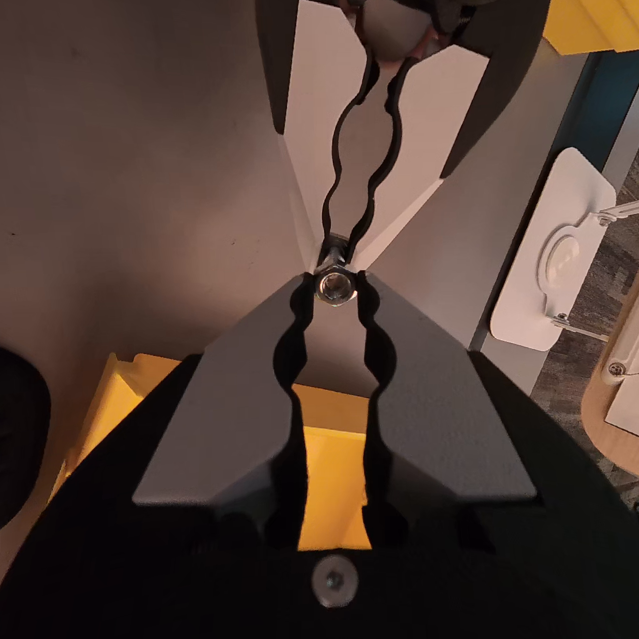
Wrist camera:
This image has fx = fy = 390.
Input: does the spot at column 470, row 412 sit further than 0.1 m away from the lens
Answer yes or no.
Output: No.
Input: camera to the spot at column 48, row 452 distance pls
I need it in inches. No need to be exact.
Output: 10 in.
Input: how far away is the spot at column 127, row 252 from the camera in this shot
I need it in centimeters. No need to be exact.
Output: 24 cm.
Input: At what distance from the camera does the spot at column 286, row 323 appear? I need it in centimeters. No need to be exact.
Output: 11 cm.
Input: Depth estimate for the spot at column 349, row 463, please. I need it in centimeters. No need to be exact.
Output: 39 cm.
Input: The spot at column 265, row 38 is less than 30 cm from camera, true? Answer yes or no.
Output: Yes.
